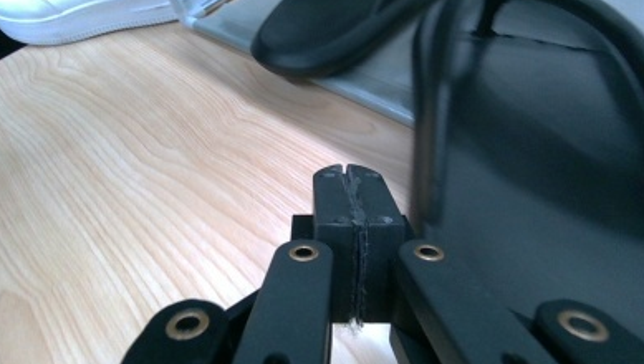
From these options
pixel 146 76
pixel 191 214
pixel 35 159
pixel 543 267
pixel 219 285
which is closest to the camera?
pixel 543 267

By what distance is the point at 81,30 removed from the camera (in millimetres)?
380

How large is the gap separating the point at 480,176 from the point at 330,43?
126 mm

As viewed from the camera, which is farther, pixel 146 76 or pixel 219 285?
pixel 146 76

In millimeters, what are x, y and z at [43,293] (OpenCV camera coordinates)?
(-159, 64, 202)

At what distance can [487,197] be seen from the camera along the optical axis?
181mm

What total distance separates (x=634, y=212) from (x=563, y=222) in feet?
0.105

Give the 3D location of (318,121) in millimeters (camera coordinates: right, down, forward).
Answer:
(-2, -41, 247)

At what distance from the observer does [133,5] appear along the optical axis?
0.360m

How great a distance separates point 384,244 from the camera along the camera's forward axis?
75mm

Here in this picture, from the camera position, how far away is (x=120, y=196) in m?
0.237

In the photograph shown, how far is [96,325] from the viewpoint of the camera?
184 mm

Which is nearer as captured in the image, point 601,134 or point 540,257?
point 540,257

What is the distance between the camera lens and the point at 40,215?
23.9cm

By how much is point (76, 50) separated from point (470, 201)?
0.419 m

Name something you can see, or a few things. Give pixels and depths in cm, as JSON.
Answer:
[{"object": "slipper", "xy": [543, 159], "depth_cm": 19.1}]

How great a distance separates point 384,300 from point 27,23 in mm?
486

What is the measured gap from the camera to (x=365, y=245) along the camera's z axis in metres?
0.075
